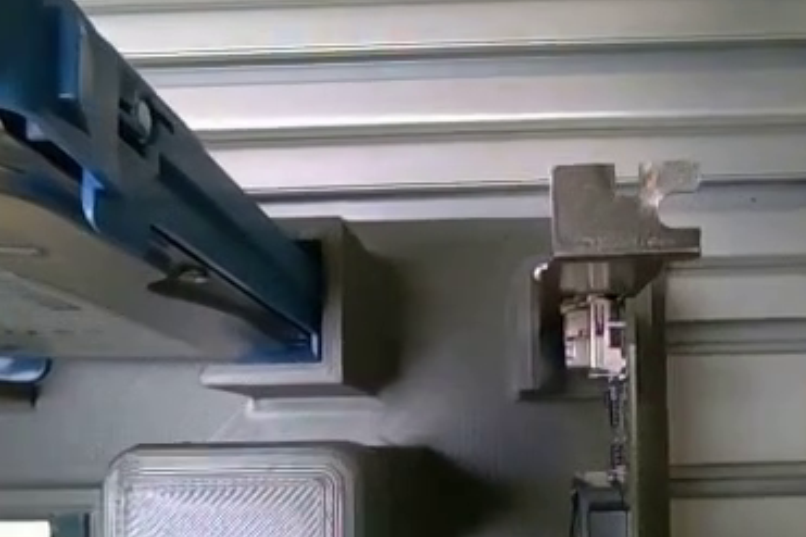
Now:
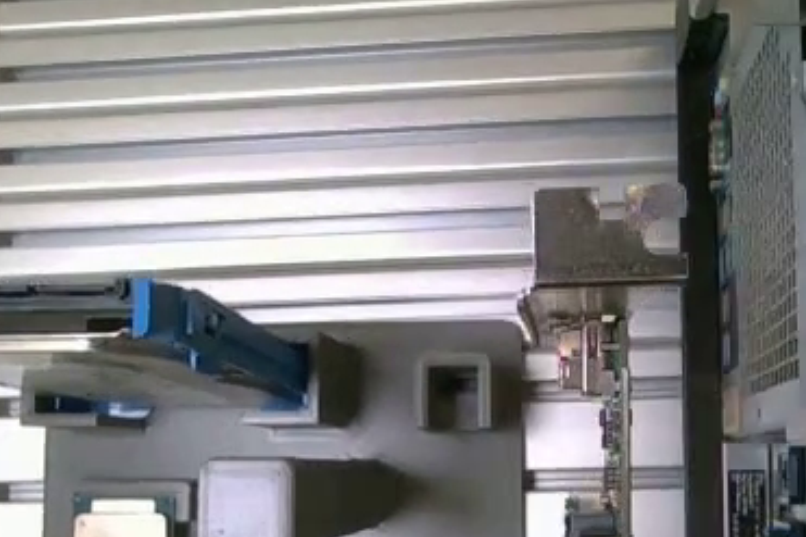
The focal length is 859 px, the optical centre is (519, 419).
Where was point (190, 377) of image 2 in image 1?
[95, 268]
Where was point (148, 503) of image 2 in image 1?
[40, 526]
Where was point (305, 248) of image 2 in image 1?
[303, 105]
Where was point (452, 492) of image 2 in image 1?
[556, 502]
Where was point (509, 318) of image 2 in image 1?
hidden
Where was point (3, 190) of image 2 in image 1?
out of view
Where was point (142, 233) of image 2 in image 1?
hidden
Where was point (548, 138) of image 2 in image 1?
out of view
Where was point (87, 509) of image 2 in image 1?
out of view
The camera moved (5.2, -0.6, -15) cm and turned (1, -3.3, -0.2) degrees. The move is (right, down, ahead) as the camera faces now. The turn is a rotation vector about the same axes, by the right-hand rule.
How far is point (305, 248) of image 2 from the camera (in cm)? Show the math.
Match in image 1: (303, 105)
Lens distortion: small
Without the rotation = (303, 105) rotated by (-1, 3.3, 0.2) degrees = (357, 125)
Parallax in y = 125 - 248 = -123 px
Pixels from centre = 125 - 419 = -294 px
Depth = (focal length * move down - pixels from centre * move ahead) / parallax = (859 * (-0.6) - (-294) * (-15)) / (-123) = (-515.4 - 4410) / (-123) = -4925.4 / (-123) = 40.0 cm
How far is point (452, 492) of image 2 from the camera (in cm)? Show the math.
Match in image 1: (556, 502)
Lens distortion: small
Without the rotation = (556, 502) rotated by (-1, 3.3, 0.2) degrees = (606, 518)
Parallax in x = 606 - 452 = 154 px
Pixels from centre = 606 - 519 = 87 px
Depth = (focal length * move right - pixels from centre * move ahead) / parallax = (859 * 5.2 - 87 * (-15)) / 154 = (4466.8 - (-1305)) / 154 = 5771.8 / 154 = 37.5 cm
